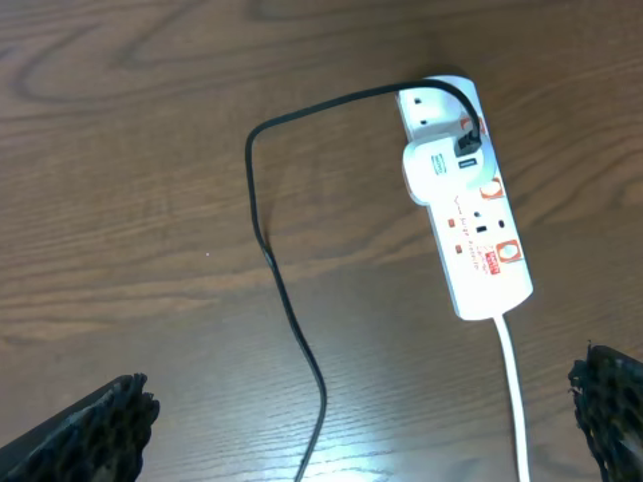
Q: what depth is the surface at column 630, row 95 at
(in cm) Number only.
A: 36.5
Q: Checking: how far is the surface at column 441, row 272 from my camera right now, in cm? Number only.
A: 37.5
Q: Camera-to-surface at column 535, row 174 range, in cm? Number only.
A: 37.1
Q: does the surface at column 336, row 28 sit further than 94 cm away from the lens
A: No.
